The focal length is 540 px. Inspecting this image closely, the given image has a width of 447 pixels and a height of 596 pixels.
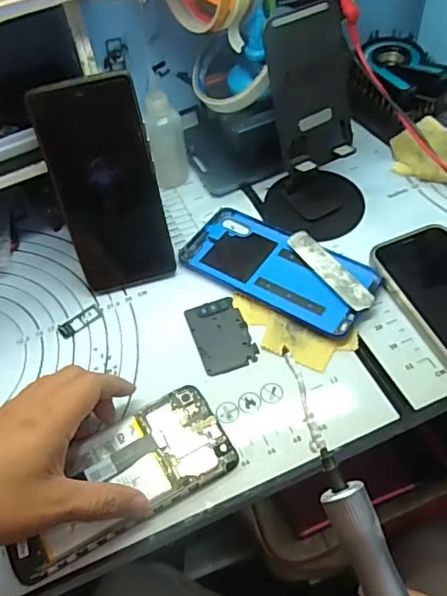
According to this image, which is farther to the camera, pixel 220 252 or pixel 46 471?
pixel 220 252

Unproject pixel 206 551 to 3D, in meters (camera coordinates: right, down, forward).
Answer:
(-0.025, 0.385, 0.790)

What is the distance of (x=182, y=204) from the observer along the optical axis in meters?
0.521

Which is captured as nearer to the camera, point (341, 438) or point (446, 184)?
point (341, 438)

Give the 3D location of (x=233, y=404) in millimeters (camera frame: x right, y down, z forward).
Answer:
(7, 80, 394)

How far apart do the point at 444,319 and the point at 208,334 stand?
1.219ft

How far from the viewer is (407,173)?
52.0cm

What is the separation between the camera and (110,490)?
0.325 metres

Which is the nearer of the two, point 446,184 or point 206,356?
point 206,356

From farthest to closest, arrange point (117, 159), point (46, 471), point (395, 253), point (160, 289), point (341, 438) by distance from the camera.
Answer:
point (395, 253)
point (160, 289)
point (117, 159)
point (341, 438)
point (46, 471)

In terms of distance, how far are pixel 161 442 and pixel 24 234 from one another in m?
0.261

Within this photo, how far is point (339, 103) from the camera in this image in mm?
449

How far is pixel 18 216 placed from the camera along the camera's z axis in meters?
0.526

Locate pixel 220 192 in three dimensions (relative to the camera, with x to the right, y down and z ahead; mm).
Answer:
(-3, -100, 528)

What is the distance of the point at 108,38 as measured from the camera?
0.484 metres

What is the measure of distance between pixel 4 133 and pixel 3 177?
3.3cm

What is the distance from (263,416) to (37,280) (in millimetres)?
237

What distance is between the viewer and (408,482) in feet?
2.313

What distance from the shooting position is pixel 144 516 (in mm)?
342

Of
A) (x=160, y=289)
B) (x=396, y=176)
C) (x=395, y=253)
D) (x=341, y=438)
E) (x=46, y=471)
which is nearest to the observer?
(x=46, y=471)

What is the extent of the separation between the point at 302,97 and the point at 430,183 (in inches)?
6.37

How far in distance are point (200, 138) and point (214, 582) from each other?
642mm

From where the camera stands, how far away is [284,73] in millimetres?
422
